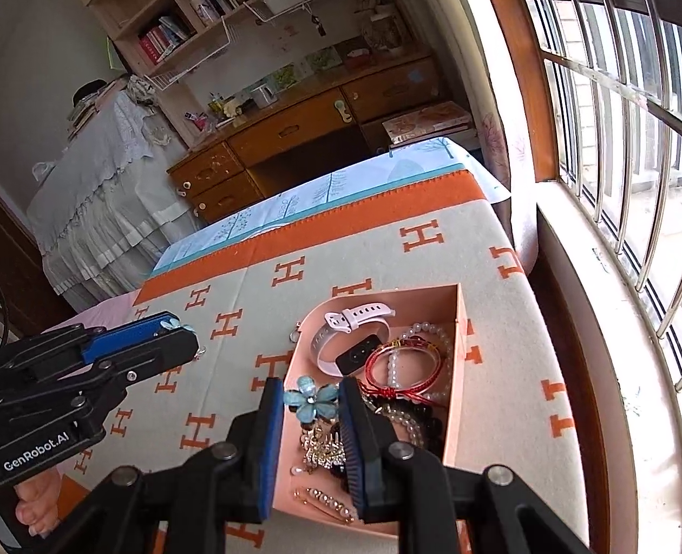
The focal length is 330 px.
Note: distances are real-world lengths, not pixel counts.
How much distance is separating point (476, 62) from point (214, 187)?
45.52 inches

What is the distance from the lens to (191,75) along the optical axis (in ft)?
4.67

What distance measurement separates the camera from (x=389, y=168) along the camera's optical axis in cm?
52.2

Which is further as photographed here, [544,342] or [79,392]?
[544,342]

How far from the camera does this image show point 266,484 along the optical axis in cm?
6.7

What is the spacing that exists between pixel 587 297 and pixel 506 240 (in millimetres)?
467

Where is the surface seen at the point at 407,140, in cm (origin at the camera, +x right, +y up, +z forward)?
(18.8, 37.7, 85.0)

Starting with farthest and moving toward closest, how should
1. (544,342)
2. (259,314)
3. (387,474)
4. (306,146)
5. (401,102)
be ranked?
(306,146) > (401,102) > (259,314) > (544,342) > (387,474)

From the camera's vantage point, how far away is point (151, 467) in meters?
0.29

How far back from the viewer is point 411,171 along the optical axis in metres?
0.48

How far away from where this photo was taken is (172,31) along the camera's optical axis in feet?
3.68

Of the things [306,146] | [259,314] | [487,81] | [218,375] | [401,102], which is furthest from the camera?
[306,146]

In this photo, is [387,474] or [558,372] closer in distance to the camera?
[387,474]

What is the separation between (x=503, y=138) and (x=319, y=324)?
63.6cm

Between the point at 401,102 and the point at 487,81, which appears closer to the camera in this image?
the point at 487,81

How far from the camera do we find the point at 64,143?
4.639 feet

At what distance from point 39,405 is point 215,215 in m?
1.48

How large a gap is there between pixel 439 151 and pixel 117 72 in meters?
1.73

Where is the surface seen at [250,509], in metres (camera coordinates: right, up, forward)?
(-0.019, -0.053, 0.060)

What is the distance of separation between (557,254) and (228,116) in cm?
150.6

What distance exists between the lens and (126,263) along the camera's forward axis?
1541 mm

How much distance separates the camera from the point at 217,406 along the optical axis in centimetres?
31.6

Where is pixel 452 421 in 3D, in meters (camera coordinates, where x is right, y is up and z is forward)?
(0.069, -0.085, 0.178)
